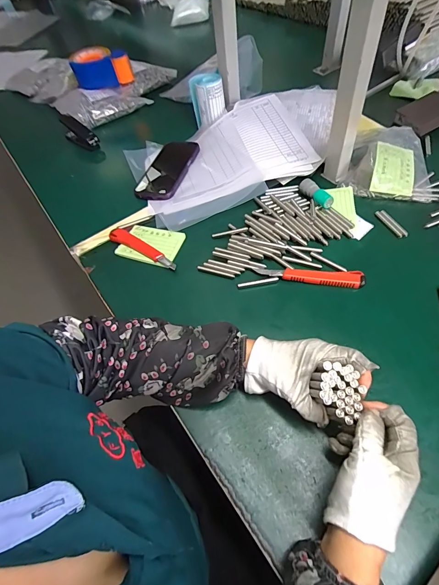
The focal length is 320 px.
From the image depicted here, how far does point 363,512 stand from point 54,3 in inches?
90.82

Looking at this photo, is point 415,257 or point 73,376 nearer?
point 73,376

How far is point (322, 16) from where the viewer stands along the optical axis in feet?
3.224

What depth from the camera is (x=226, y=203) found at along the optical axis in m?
0.543

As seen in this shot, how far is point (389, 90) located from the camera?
2.350 ft

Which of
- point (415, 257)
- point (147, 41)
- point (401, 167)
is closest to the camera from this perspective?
point (415, 257)

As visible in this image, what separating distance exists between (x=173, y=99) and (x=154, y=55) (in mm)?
639

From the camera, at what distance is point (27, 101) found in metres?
0.931

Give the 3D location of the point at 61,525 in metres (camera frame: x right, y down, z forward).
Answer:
(-0.088, 0.130, 0.183)

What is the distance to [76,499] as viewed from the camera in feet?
0.621

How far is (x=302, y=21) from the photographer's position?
105.3cm

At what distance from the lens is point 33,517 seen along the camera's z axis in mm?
175

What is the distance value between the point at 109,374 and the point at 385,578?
0.312 m

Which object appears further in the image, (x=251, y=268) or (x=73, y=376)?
(x=251, y=268)

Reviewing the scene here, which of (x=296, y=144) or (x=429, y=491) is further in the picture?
(x=296, y=144)

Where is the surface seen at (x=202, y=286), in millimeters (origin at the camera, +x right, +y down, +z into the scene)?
(-24, -9, 473)

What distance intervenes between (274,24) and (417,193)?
101.6cm

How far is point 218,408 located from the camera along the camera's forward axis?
369 mm

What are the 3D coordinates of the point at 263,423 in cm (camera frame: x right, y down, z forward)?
(4.8, 14.5, 35.4)

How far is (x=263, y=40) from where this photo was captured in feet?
3.819

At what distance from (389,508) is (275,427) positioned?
13.0cm

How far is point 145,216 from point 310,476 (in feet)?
1.509

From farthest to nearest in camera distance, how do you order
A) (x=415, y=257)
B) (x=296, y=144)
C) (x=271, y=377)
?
(x=296, y=144) > (x=415, y=257) > (x=271, y=377)
